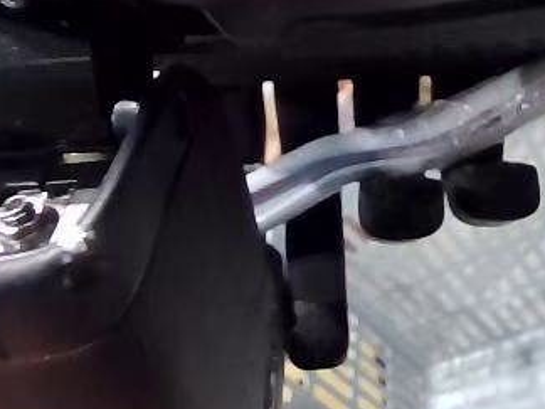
[request] From where this photo was taken, how far away is the spot at column 492, row 349 in centimeters? Reply in plain English.
[reply] The z-distance from the camera to the spot at column 492, row 349 is 38.2 centimetres.
[request] From where this photo was taken, how far away is the spot at column 382, row 324 in centimeters? Reply in plain English.
[reply] The z-distance from the camera to the spot at column 382, row 324 is 39.6 centimetres.
[request] From where this photo was taken, how far away is the spot at column 340, row 404 in centimeters? Reply in plain English.
[reply] The z-distance from the camera to the spot at column 340, row 404 is 34.5 centimetres.
[request] From where this photo was taken, how far away is the spot at column 332, row 26 in centimeters? Reply in plain English.
[reply] The z-distance from the camera to the spot at column 332, row 26 is 5.6 centimetres.
